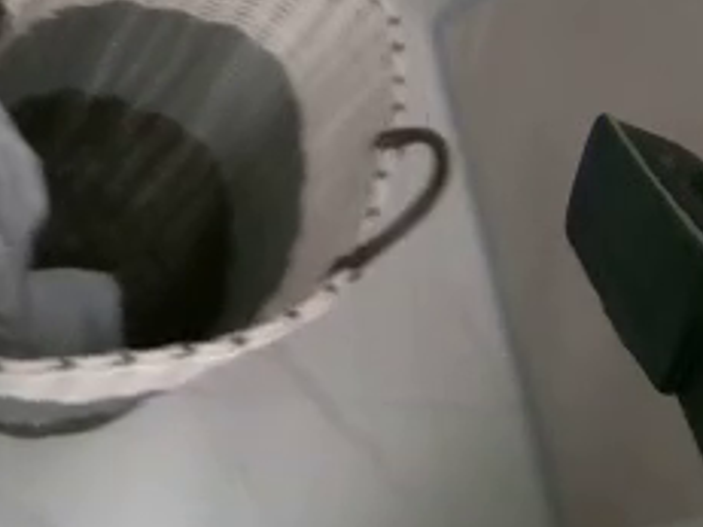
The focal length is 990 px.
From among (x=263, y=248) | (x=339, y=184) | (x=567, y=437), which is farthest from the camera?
(x=567, y=437)

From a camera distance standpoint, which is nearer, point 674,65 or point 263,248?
point 263,248

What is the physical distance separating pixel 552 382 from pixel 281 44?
0.63 m

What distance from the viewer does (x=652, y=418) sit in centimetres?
126.4

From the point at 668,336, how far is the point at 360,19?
752mm

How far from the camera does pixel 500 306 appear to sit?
1446 mm

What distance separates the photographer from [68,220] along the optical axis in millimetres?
1095

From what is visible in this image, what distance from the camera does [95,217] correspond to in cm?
111.1

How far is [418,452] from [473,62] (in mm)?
592

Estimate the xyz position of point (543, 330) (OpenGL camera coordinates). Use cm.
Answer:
(24.0, -8.4, -138.6)

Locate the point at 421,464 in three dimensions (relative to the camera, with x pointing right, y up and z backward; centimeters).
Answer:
(7.7, -24.5, -128.6)

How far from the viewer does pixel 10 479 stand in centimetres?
100.0

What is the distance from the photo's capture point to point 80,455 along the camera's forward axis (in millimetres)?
1050

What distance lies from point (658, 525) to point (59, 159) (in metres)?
0.81

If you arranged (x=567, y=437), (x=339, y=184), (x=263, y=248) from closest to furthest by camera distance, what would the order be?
(x=339, y=184) < (x=263, y=248) < (x=567, y=437)

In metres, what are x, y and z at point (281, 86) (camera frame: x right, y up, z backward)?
(-0.072, 0.178, -0.996)

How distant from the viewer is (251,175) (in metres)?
1.04

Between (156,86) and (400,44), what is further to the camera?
(156,86)

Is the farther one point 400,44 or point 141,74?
point 141,74

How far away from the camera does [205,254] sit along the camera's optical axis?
3.506 ft

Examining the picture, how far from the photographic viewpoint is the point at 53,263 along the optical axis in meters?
1.07

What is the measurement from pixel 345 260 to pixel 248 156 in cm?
34.8

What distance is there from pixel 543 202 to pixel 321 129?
547 millimetres
